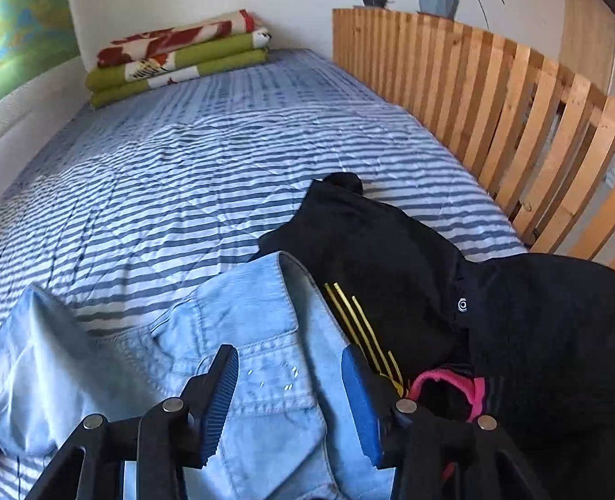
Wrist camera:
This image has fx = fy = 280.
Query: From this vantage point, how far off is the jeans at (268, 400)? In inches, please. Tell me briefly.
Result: The jeans at (268, 400) is at a depth of 7 in.
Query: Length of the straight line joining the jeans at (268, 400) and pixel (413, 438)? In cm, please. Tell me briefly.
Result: As the crow flies, the jeans at (268, 400) to pixel (413, 438) is 13 cm.
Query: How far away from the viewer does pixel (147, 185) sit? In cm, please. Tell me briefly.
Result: From where the picture was taken, pixel (147, 185) is about 41 cm away.
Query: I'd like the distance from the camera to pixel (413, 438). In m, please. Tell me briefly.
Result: Pixel (413, 438) is at a depth of 0.06 m.
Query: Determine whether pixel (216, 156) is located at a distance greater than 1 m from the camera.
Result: No.
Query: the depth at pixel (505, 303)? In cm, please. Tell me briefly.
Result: From the viewpoint of this photo, pixel (505, 303) is 17 cm away.
